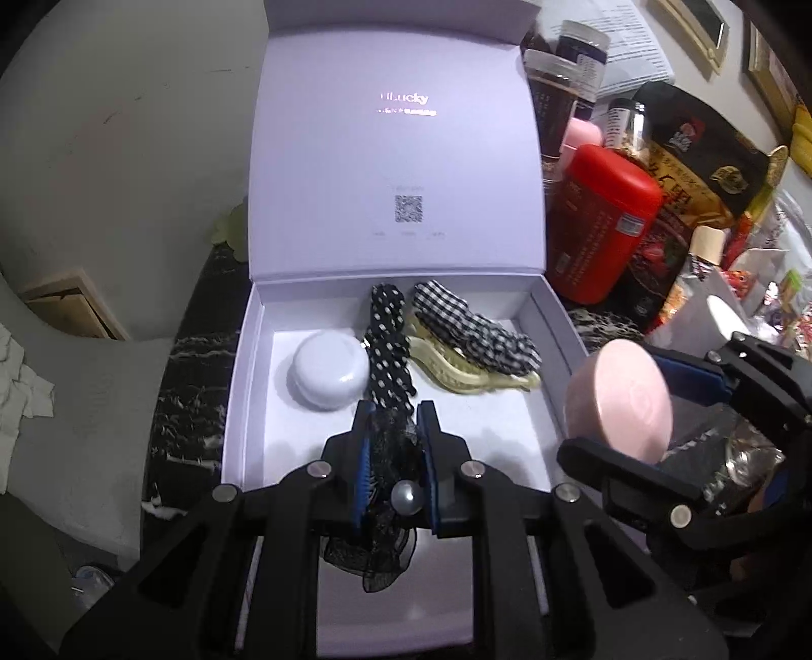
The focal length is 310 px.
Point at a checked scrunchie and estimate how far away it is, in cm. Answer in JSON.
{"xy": [472, 325], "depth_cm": 19.4}
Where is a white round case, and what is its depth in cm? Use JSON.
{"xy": [329, 369], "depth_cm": 18.6}
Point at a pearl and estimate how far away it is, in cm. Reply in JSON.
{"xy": [408, 498], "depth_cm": 8.2}
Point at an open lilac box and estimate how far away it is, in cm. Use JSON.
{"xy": [239, 406], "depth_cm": 15.2}
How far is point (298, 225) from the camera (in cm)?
19.5
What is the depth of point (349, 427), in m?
0.20
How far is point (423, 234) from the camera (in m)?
0.21
